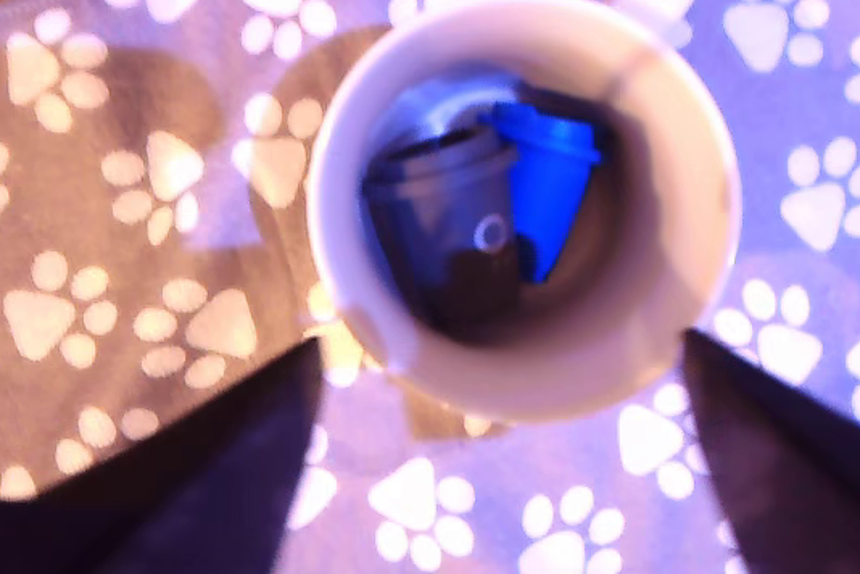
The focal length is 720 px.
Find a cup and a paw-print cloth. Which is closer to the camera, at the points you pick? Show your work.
Cup: at (646, 260), depth ≈ 16.3 cm
Paw-print cloth: at (140, 102), depth ≈ 20.6 cm
Depths: 16.3 < 20.6
Answer: cup
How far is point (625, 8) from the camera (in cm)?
14.6
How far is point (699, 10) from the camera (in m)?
0.21
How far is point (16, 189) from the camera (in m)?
0.21
